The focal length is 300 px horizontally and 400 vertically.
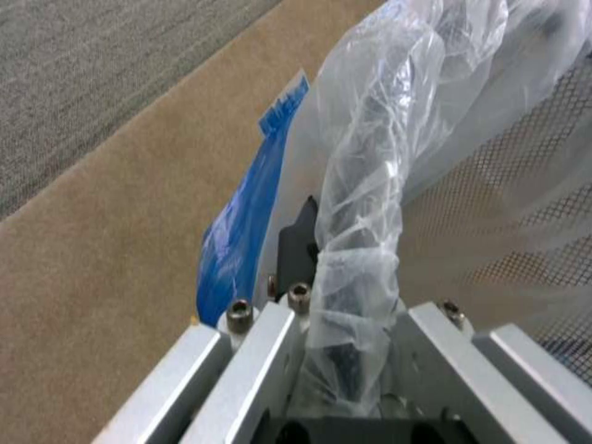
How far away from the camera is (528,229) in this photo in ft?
0.645

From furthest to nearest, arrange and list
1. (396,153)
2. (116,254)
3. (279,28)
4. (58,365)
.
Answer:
(279,28) → (116,254) → (58,365) → (396,153)

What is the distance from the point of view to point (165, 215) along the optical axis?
47.7 cm

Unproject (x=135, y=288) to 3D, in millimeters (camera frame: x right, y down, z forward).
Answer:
(-230, 69, 422)

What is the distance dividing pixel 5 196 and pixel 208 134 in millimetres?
301

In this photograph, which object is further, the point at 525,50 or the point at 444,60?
the point at 525,50

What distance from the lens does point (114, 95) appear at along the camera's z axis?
528 millimetres

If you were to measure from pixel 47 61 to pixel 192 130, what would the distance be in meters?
0.249

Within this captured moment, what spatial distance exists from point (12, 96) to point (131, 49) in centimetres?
20.1

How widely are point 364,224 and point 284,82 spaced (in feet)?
2.163

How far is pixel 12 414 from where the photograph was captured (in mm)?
328

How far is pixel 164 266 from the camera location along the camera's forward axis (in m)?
0.448

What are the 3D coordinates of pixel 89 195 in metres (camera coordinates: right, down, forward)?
(-0.313, -0.031, 0.444)

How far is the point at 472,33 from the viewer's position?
4.66 inches

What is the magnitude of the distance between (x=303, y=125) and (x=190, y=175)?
427 mm

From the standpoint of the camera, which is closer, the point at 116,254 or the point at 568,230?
the point at 568,230

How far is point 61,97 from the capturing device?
1.606 feet

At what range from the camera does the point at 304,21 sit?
0.835 meters

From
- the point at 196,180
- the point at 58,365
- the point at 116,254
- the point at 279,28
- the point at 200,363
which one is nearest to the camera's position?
the point at 200,363

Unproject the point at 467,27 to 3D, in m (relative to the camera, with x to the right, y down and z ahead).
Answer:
(0.067, -0.058, 0.118)

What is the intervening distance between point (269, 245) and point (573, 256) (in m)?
0.184

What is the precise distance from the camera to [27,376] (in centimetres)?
34.3

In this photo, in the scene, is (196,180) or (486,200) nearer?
(486,200)
